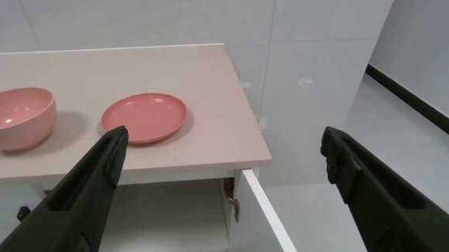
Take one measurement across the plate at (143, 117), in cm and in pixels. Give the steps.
Physical span ≈ 16.5 cm
Edges: (101, 120), (186, 115)
Span in the image = √((186 - 101)² + (120 - 115)²) = 85 px
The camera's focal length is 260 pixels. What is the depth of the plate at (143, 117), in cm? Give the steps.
Depth = focal length · physical span / span in the image = 260 · 16.5 / 85 = 50.5 cm
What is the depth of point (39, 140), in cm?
45.1
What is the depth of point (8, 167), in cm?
42.4
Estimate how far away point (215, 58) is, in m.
0.745
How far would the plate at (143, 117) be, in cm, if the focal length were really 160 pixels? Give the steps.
Depth = focal length · physical span / span in the image = 160 · 16.5 / 85 = 31.1 cm
